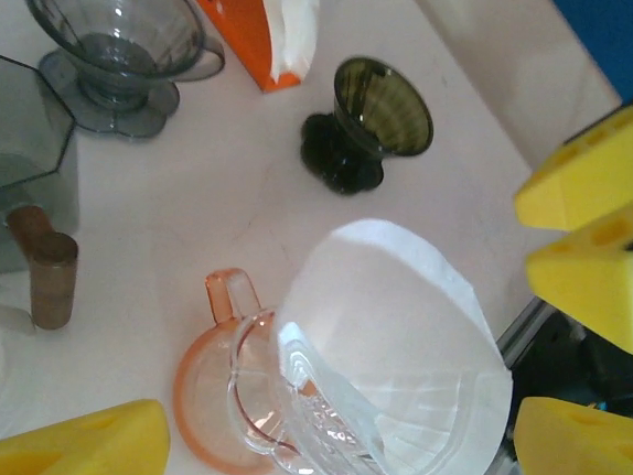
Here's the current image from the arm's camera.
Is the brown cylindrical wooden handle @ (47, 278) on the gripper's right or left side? left
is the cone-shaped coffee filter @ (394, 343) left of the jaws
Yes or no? No
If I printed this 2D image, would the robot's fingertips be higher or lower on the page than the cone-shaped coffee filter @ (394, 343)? Lower
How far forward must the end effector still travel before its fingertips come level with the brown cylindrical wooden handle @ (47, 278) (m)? 0.106
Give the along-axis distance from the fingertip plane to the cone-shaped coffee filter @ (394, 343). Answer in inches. 3.9
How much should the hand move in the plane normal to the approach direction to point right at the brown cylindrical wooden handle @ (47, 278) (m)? left 0.136, down 0.022
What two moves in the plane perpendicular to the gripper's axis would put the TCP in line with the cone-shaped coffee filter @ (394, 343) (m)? right 0.026, down 0.053
